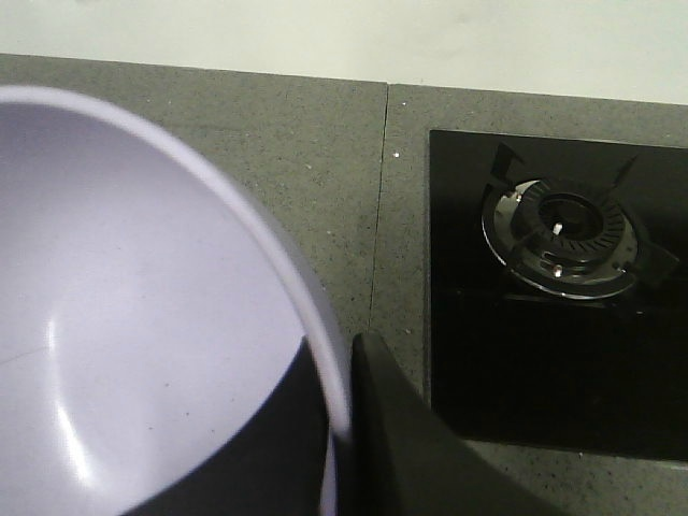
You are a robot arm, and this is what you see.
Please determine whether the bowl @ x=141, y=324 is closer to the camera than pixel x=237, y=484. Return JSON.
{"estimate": false}

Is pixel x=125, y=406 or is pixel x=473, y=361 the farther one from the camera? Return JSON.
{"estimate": "pixel x=473, y=361"}

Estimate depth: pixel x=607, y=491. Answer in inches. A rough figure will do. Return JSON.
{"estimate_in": 16}

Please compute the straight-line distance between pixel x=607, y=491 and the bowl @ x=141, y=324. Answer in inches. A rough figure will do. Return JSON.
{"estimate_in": 15}

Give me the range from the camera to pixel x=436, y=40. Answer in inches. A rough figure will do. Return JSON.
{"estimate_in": 29}

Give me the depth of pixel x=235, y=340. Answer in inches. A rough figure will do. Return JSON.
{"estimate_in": 6}

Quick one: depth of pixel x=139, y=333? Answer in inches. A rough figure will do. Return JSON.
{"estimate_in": 7}

